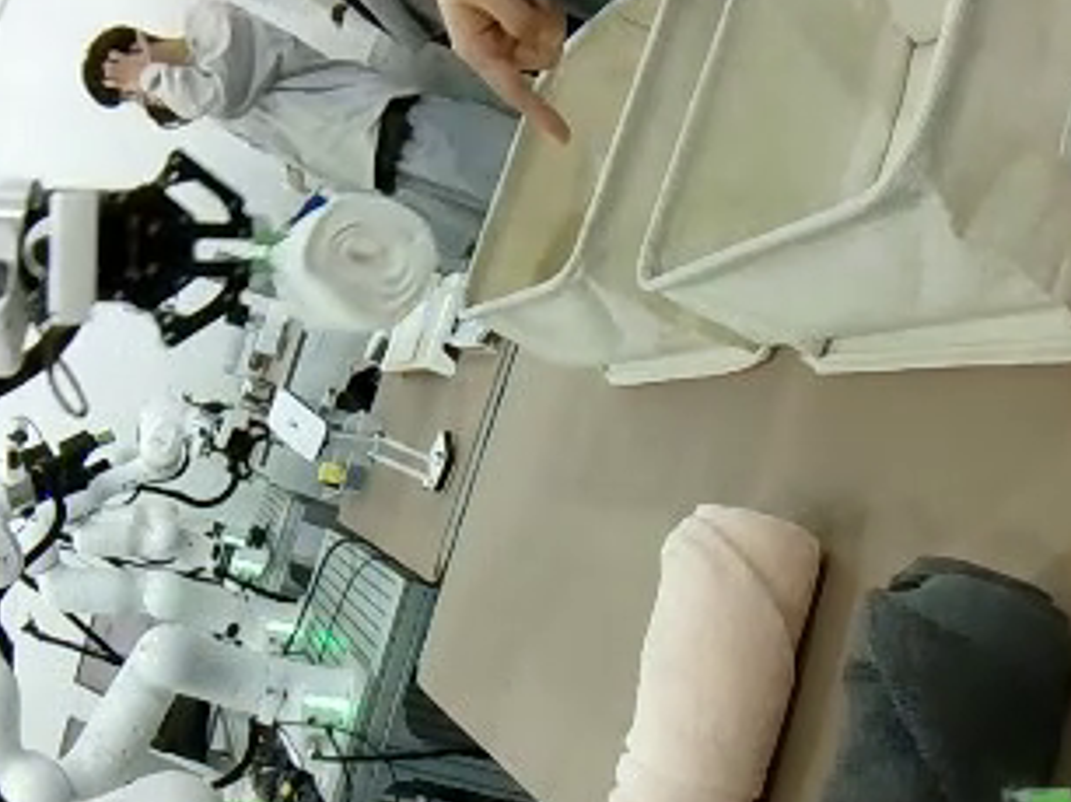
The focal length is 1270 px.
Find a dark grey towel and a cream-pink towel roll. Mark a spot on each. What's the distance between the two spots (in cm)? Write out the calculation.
Dark grey towel: pixel (967, 660), depth ~ 41.9 cm
Cream-pink towel roll: pixel (733, 593), depth ~ 60.1 cm
Offset across the image ~ 7.1 cm
Depth offset = 60.1 - 41.9 = 18.2 cm
Distance = sqrt(offset across the image**2 + depth offset**2) = sqrt(7.1**2 + 18.2**2) = 19.5 cm
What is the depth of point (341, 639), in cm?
253.2
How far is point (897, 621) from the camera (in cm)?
43.3
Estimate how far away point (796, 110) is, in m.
0.69
